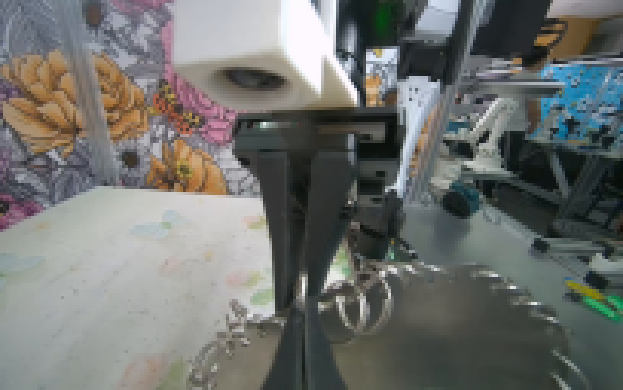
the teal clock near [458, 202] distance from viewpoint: 64.5 cm
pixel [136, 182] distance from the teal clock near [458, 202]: 102.2 cm
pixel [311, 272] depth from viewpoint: 10.5 cm
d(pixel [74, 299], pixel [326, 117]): 45.0 cm
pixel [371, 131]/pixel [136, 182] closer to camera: pixel [371, 131]
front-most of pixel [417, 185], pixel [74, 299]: pixel [74, 299]
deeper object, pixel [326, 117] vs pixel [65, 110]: pixel [65, 110]
